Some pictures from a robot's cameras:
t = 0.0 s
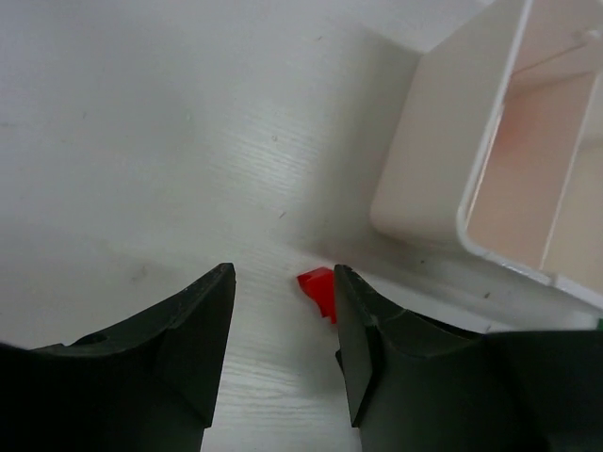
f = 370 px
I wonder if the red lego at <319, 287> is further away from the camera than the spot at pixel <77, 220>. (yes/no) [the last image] Yes.
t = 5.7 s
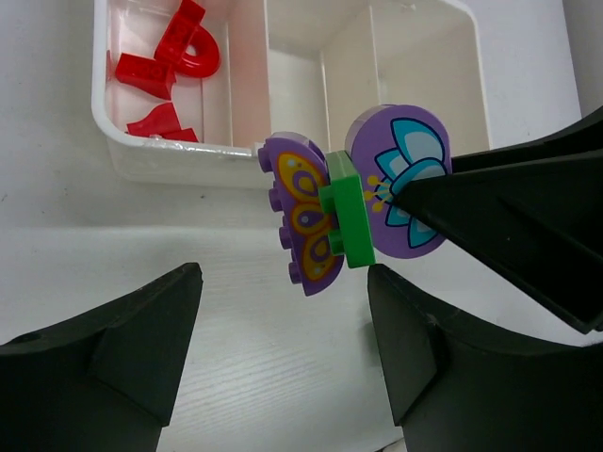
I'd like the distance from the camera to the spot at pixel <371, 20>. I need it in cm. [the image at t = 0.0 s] 23.3
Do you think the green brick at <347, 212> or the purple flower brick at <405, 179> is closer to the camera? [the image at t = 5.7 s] green brick
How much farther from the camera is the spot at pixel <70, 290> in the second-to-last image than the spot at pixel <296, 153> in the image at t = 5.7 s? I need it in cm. 5.8
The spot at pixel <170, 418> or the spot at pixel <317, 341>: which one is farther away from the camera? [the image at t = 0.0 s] spot at pixel <317, 341>
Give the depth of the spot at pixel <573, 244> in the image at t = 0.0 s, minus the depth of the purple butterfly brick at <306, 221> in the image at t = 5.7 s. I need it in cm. 14.8
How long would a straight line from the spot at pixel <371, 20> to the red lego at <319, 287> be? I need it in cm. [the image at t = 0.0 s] 17.2
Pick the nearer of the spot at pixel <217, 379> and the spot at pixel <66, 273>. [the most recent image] spot at pixel <66, 273>
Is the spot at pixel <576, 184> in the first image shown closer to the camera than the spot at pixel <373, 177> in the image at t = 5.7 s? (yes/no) No.
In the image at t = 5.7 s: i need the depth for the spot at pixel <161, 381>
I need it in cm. 10.9
